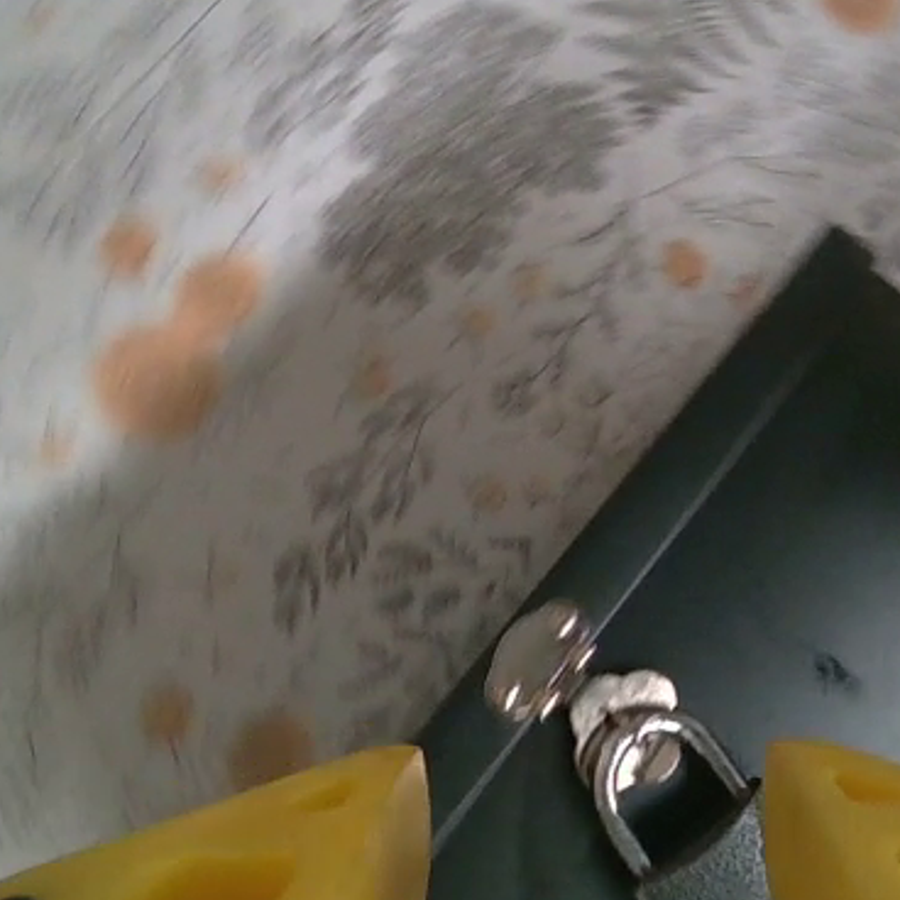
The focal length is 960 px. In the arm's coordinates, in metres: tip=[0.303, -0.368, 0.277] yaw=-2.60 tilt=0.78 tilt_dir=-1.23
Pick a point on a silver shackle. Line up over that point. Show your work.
Silver shackle: pixel (673, 854)
Going straight down, the gripper lands at: (507, 763)
Offset right in the picture ≈ 0.030 m
Offset up in the picture ≈ -0.016 m
Picture right, in the arm's axes = (cos(yaw), sin(yaw)) = (cos(-2.60), sin(-2.60)) = (-0.857, -0.516)
Picture up, in the arm's axes = (-sin(yaw), cos(yaw)) = (0.516, -0.857)
Move = offset right · picture right + offset up · picture up = 0.030 · (-0.857, -0.516) + (-0.016) · (0.516, -0.857) = (-0.034, -0.002) m
Goal = tip + move = (0.303, -0.368) + (-0.034, -0.002) = (0.269, -0.370) m
Length of the move = √((-0.034)² + (-0.002)²) = 0.034 m
Already lined up (within 0.02 m)? 0.034 ≥ 0.02, so no
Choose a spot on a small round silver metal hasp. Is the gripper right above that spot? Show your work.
Small round silver metal hasp: pixel (539, 661)
Going straight down, the gripper lands at: (507, 763)
Offset right in the picture ≈ 0.006 m
Offset up in the picture ≈ 0.017 m
Picture right, in the arm's axes = (cos(yaw), sin(yaw)) = (cos(-2.60), sin(-2.60)) = (-0.857, -0.516)
Picture up, in the arm's axes = (-sin(yaw), cos(yaw)) = (0.516, -0.857)
Move = offset right · picture right + offset up · picture up = 0.006 · (-0.857, -0.516) + 0.017 · (0.516, -0.857) = (0.004, -0.018) m
Goal = tip + move = (0.303, -0.368) + (0.004, -0.018) = (0.307, -0.386) m
Length of the move = √(0.004² + (-0.018)²) = 0.018 m
Lined up (within 0.02 m)? 0.018 < 0.02, so yes
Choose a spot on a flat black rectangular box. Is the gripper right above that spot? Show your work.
Flat black rectangular box: pixel (888, 509)
Going straight down, the gripper lands at: (507, 763)
Offset right in the picture ≈ 0.080 m
Offset up in the picture ≈ 0.049 m
Picture right, in the arm's axes = (cos(yaw), sin(yaw)) = (cos(-2.60), sin(-2.60)) = (-0.857, -0.516)
Picture up, in the arm's axes = (-sin(yaw), cos(yaw)) = (0.516, -0.857)
Move = offset right · picture right + offset up · picture up = 0.080 · (-0.857, -0.516) + 0.049 · (0.516, -0.857) = (-0.043, -0.083) m
Goal = tip + move = (0.303, -0.368) + (-0.043, -0.083) = (0.260, -0.451) m
Length of the move = √((-0.043)² + (-0.083)²) = 0.093 m
Lined up (within 0.02 m)? 0.093 ≥ 0.02, so no
